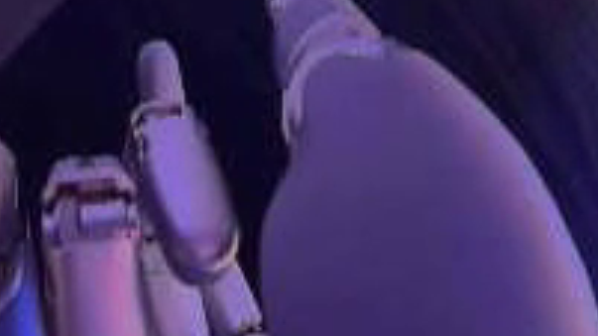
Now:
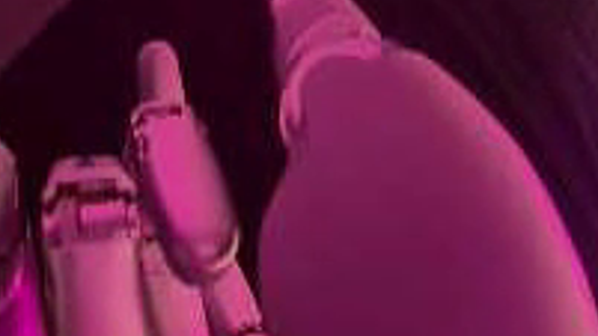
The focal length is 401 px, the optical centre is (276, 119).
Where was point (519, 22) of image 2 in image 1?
[517, 20]
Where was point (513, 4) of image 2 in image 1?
[511, 3]
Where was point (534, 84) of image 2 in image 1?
[532, 83]
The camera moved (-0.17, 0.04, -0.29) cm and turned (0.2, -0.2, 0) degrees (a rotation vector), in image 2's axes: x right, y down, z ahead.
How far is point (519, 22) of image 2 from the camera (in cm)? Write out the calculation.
Same point in image 1: (517, 20)
Lens distortion: too large to triangulate
Depth by eye ≈ 124.5 cm
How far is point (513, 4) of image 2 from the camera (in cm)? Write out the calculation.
Same point in image 1: (511, 3)
Lens distortion: too large to triangulate
Depth by eye ≈ 126.2 cm
